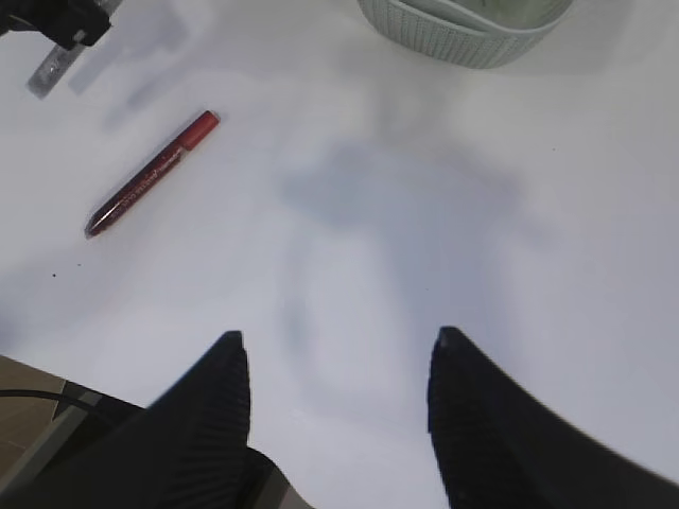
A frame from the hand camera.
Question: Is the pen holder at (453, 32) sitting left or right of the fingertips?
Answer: Right.

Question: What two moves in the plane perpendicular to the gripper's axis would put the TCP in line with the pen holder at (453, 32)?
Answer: Right: 8.0cm / up: 5.3cm.

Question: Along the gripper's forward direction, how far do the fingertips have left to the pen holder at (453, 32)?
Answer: Around 25.5cm.

